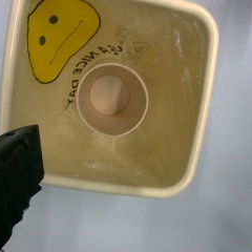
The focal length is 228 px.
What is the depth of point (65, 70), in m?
0.245
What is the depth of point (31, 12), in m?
0.171
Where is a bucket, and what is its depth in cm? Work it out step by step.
Location: (184, 173)
Edges: (1, 80), (209, 104)
Apparent span = sqrt((209 - 1)^2 + (104 - 80)^2) = 209 px
Physical span ≈ 16.1 cm
Distance from the camera = focal length * physical span / apparent span = 228 * 16.1 / 209 = 17.6 cm
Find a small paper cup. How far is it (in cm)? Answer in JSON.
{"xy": [112, 106], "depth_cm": 30.0}
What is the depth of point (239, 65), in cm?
32.5
